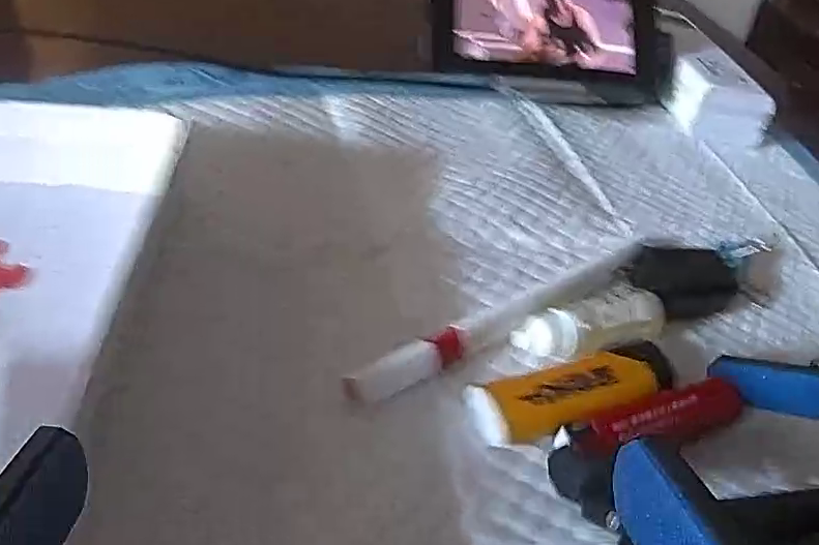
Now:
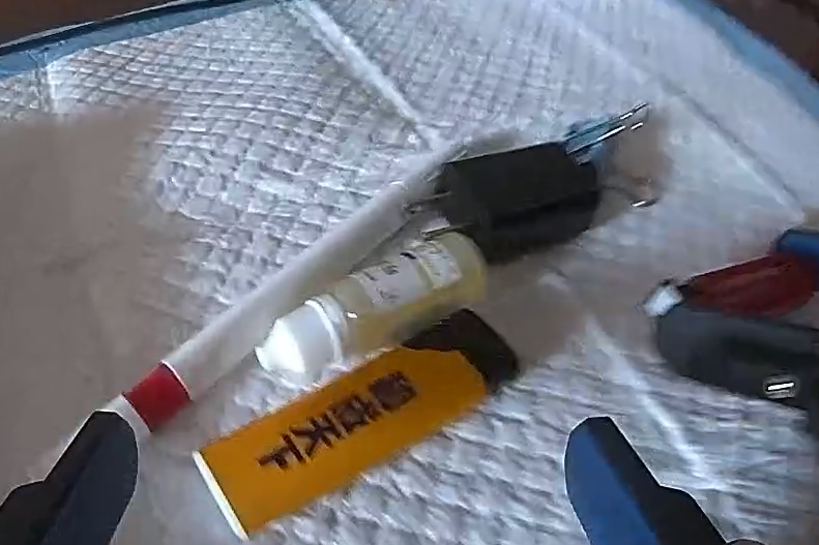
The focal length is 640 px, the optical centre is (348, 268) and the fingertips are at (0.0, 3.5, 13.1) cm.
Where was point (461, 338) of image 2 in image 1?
[646, 356]
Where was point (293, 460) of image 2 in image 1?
[543, 402]
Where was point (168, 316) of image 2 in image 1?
[445, 302]
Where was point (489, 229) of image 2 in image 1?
[667, 294]
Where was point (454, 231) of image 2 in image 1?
[646, 289]
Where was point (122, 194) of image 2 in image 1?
[409, 212]
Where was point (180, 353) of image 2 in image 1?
[462, 324]
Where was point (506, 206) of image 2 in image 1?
[679, 283]
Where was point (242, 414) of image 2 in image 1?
[497, 374]
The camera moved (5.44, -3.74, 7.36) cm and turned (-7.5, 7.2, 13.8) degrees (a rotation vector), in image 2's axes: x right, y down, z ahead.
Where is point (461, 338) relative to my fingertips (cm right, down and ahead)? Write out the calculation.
Match in image 1: (646, 356)
Lens distortion: significant, but it mostly cancels in the depth
With the camera's turn undone = (646, 356) rotated by (7.5, -7.2, -13.8) degrees = (555, 210)
Parallax in y = 210 - 338 = -128 px
Pixels from centre = 210 - 268 = -58 px
Depth = (focal length * move down - pixels from centre * move ahead) / parallax = (640 * (-3.74) - (-58) * 7.36) / (-128) = (-2393.6 - (-426.88)) / (-128) = -1966.72 / (-128) = 15.4 cm
Right of the camera = (x - centre x) * depth / focal length = (461 - 348) * 15.4 / 640 = 2.7 cm
Down from the camera = (y - centre y) * depth / focal length = (338 - 268) * 15.4 / 640 = 1.7 cm
Offset = (right, down, depth) - fingertips = (2.7, 1.7, 15.4) - (0.0, 3.5, 13.1) = (2.7, -1.8, 2.3) cm
Would the fingertips close on that exact spot? no
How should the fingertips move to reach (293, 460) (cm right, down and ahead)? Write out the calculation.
Match in image 1: (543, 402)
Lens distortion: small
With the camera's turn undone = (543, 402) rotated by (7.5, -7.2, -13.8) degrees = (472, 276)
Parallax in y = 276 - 460 = -184 px
Pixels from centre = 276 - 268 = 8 px
Depth = (focal length * move down - pixels from centre * move ahead) / parallax = (640 * (-3.74) - 8 * 7.36) / (-184) = (-2393.6 - 58.88) / (-184) = -2452.48 / (-184) = 13.3 cm
Right of the camera = (x - centre x) * depth / focal length = (293 - 348) * 13.3 / 640 = -1.1 cm
Down from the camera = (y - centre y) * depth / focal length = (460 - 268) * 13.3 / 640 = 4.0 cm
Offset = (right, down, depth) - fingertips = (-1.1, 4.0, 13.3) - (0.0, 3.5, 13.1) = (-1.1, 0.5, 0.2) cm
Would the fingertips close on that exact spot? yes
